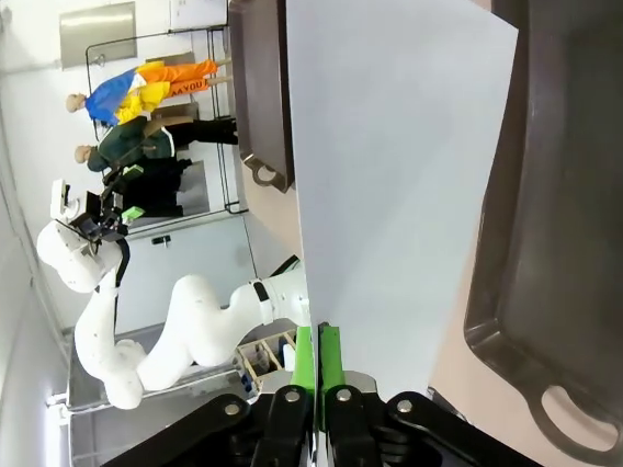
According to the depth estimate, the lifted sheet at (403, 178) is 145 mm from the camera.
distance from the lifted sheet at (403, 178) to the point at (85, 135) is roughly 4359 mm
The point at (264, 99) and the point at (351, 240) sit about 669 mm from each other.
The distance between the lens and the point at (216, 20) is 3570 mm.
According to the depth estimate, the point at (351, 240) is 142 mm from the camera.
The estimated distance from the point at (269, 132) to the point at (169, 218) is 3933 mm.
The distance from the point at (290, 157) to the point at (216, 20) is 3663 mm.
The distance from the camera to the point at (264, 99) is 747 mm.
